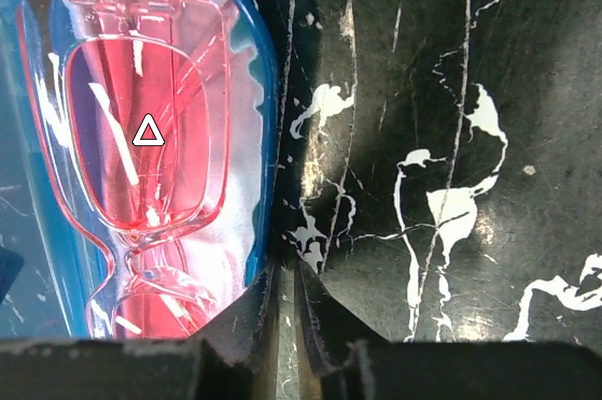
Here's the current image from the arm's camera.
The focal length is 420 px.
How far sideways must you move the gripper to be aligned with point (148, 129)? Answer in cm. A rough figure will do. The horizontal offset in the image from the tool tip to point (148, 129) is 4cm to the left.
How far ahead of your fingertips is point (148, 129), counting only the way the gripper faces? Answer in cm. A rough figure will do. In the pointing direction, the distance still to close between the jaws and point (148, 129) is 1cm.
